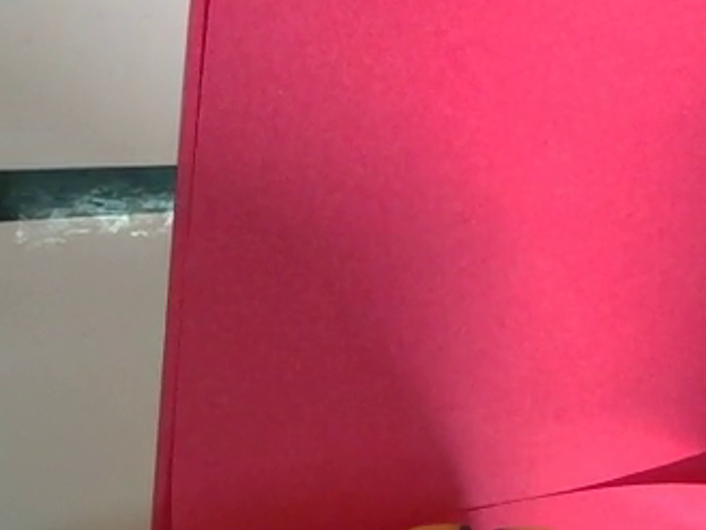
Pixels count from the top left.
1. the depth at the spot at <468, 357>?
3.7 inches
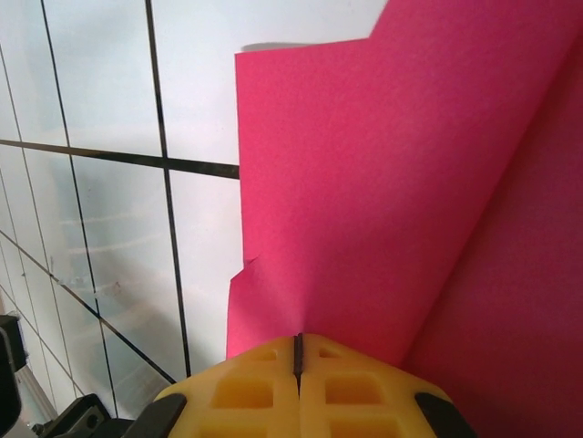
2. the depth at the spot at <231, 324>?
4.5 inches
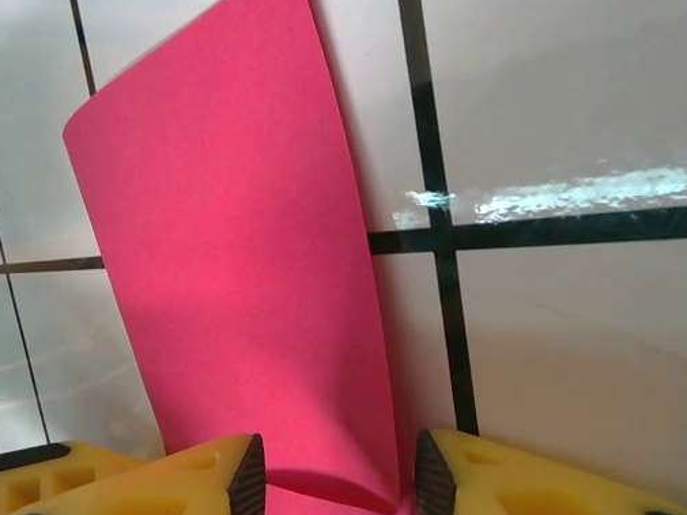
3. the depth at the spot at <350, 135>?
3.6 inches
